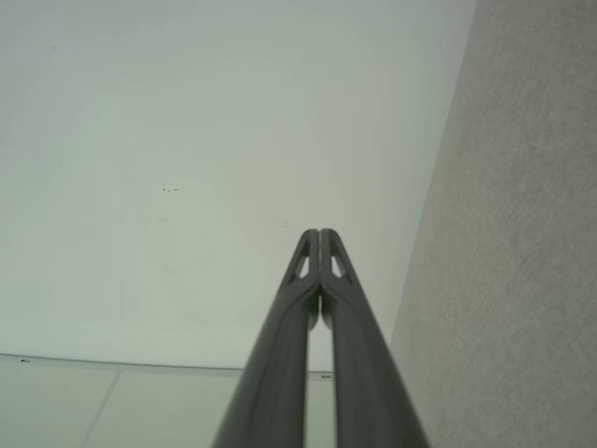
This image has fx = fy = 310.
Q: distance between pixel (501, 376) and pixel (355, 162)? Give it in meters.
about 0.469 meters

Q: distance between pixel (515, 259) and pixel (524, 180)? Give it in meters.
about 0.055 meters

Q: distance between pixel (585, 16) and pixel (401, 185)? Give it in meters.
about 0.504 meters

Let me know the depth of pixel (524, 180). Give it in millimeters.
about 192 millimeters

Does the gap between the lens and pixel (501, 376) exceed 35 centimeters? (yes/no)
no

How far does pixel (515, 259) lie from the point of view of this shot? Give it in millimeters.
about 202 millimeters

